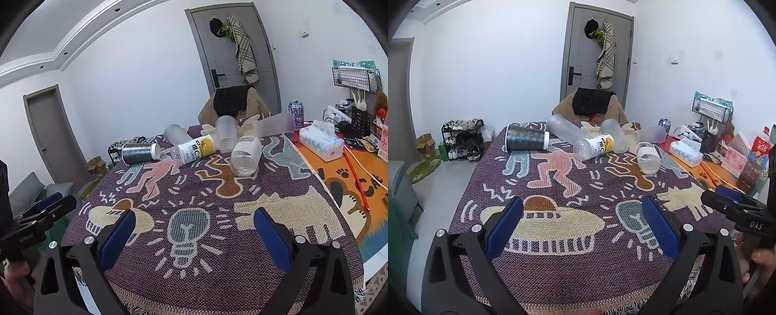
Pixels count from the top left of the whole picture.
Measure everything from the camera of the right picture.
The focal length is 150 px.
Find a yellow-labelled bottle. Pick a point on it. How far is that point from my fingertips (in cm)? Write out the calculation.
Where the fingertips would meet: at (581, 194), depth ≈ 13.1 cm
Yellow-labelled bottle: at (594, 147), depth ≈ 42.8 cm
Ahead = object depth − fingertip depth = 42.8 − 13.1 = 29.7 cm
Right of the fingertips ≈ 3.6 cm
Down from the fingertips ≈ -5.8 cm
Straight-line distance = √(ahead² + right² + down²) = √(29.7² + 3.6² + (-5.8)²) = 30.5 cm
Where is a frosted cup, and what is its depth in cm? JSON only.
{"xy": [566, 131], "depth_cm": 52.9}
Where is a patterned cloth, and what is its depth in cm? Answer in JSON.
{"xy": [572, 261], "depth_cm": 18.2}
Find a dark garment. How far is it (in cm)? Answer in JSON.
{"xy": [591, 102], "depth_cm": 109.7}
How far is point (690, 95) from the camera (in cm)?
87.8
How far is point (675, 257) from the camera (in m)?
0.053
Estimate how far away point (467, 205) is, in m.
0.220
